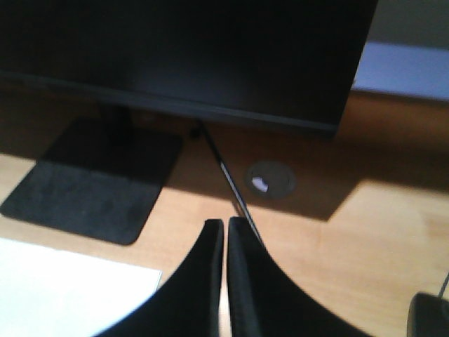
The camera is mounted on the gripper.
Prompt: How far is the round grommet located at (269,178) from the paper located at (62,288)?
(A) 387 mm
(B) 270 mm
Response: B

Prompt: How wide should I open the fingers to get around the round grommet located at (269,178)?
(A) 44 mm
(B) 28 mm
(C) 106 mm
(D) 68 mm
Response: D

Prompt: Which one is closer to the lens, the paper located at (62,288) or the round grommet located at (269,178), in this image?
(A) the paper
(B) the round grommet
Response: A

